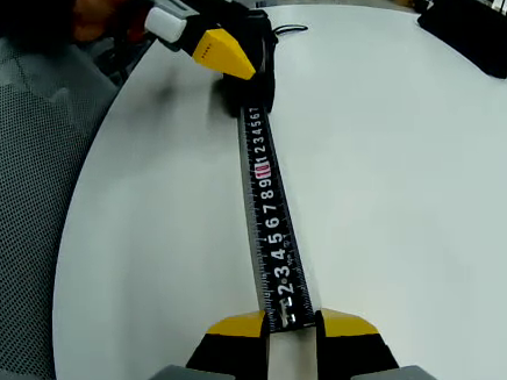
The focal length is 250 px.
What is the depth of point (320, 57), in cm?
27.9
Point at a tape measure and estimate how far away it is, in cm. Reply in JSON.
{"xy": [277, 262], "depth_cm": 12.9}
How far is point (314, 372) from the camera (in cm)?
10.6
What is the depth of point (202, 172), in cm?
18.2
